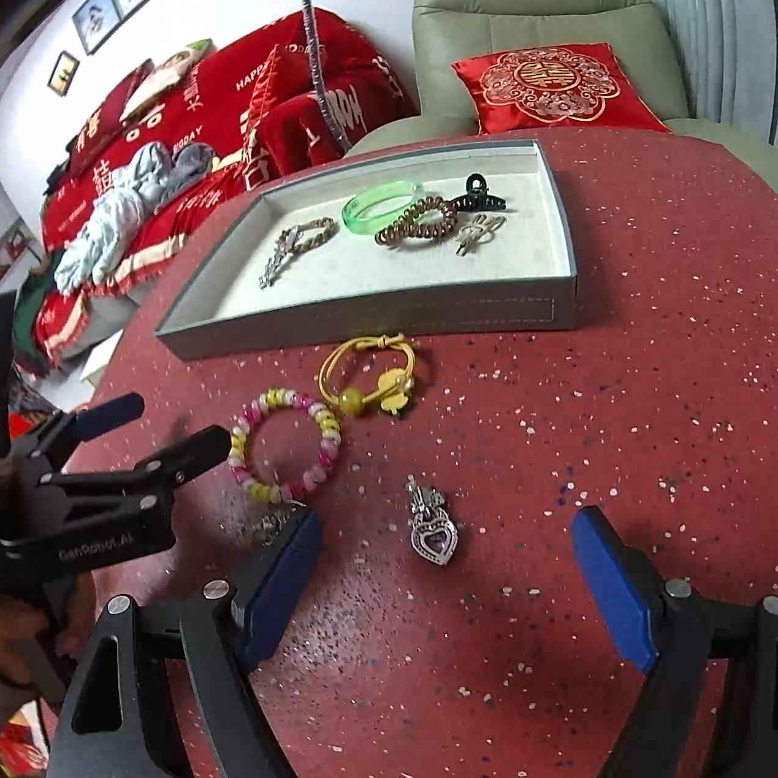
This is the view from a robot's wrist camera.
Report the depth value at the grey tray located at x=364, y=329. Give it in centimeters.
20.3 cm
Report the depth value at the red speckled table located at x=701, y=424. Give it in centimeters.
14.8 cm
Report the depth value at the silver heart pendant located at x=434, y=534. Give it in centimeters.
14.5 cm
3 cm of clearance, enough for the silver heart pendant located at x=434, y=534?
yes
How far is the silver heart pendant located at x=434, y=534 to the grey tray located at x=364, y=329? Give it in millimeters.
119 mm
